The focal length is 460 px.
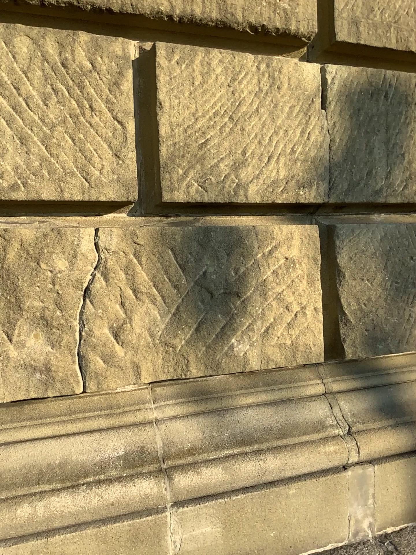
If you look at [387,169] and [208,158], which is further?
[387,169]

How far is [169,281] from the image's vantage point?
4.27ft

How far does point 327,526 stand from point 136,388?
707 mm

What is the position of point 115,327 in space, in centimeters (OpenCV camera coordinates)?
(-25, 15, 125)

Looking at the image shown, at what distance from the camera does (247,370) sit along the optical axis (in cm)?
141

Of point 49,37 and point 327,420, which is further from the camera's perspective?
point 327,420

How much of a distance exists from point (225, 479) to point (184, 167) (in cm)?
88

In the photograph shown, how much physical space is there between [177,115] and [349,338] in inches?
34.9

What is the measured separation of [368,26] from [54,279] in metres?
1.29

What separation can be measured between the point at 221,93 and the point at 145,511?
1.18 meters

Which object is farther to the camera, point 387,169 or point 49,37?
point 387,169

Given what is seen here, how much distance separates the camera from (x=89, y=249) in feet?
4.01

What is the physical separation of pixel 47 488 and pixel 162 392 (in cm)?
40

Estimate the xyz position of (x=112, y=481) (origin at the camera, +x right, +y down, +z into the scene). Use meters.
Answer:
(-0.25, 0.54, 1.20)

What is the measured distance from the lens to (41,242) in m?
1.19

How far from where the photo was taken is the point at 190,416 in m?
1.37

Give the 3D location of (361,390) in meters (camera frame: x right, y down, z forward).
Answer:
(0.52, 0.40, 1.56)

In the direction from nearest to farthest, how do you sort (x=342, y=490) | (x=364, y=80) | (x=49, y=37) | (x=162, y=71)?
1. (x=49, y=37)
2. (x=162, y=71)
3. (x=342, y=490)
4. (x=364, y=80)

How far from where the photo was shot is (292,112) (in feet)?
4.69

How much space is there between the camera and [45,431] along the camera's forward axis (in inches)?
49.4

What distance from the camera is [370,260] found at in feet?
5.05

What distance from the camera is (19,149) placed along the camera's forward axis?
1.16m

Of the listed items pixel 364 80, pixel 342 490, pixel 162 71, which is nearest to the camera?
pixel 162 71
